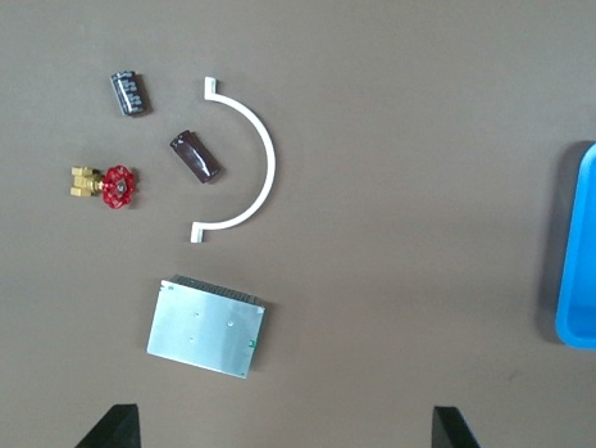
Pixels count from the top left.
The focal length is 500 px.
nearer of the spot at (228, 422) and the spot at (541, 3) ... The spot at (541, 3)
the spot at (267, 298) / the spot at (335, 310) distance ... 3.5 inches
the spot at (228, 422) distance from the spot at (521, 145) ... 20.8 inches
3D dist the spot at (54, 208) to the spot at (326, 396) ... 16.9 inches
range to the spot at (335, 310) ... 25.4 inches
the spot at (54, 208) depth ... 25.2 inches
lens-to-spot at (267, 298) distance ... 25.4 inches
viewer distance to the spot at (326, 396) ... 26.0 inches
